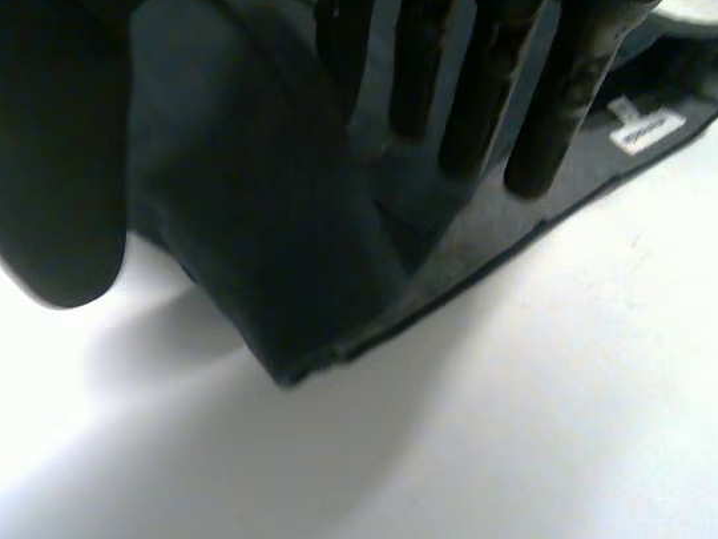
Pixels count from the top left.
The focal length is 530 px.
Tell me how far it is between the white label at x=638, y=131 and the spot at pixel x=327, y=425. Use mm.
256 mm
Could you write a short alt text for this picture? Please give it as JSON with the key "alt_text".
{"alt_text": "Close-up of dark fabric on a white surface, with black gripper fingers reaching in from the top"}
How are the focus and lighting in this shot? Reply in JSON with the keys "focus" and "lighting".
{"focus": "soft and blurry", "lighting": "bright, washed-out surface with the fabric and gripper in deep shadow"}
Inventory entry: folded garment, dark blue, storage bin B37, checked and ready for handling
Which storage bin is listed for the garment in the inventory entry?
The garment is listed in storage bin B37.
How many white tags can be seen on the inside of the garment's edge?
There appears to be one white tag, near the right side.
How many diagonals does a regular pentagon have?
A regular pentagon has five diagonals.
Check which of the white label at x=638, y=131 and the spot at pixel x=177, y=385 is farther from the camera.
the white label at x=638, y=131
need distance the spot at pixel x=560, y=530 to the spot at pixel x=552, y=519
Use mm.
3 mm
